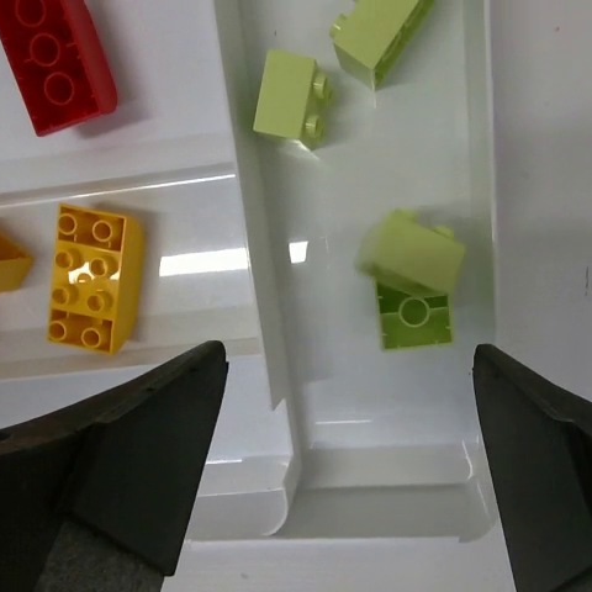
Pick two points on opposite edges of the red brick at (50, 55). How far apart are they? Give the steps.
Real size ~ 3.6 cm
Edge pixels: (13, 70), (98, 38)
Apparent size = sqrt((98 - 13)**2 + (70 - 38)**2) = 91 px
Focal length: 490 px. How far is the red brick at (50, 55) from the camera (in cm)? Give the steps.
Depth = focal length * real size / apparent size = 490 * 3.6 / 91 = 19.4 cm
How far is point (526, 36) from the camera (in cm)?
20.8
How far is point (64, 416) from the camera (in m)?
0.089
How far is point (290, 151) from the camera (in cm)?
22.0
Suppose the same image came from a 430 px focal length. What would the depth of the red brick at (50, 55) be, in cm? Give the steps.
Depth = focal length * real size / apparent size = 430 * 3.6 / 91 = 17.0 cm
